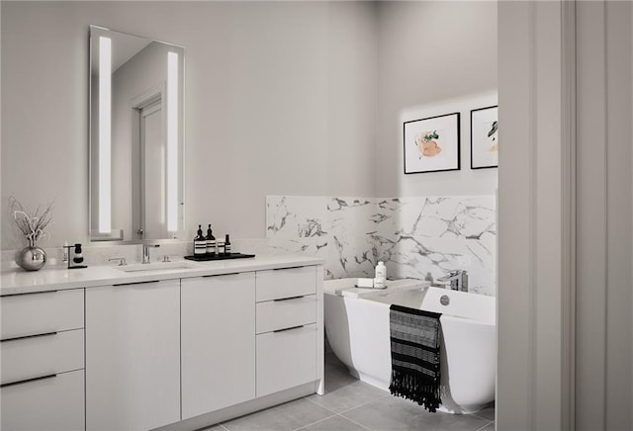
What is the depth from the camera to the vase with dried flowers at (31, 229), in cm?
234.2
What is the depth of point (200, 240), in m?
2.857
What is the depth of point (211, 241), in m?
2.904
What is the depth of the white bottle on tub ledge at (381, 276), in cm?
345.9
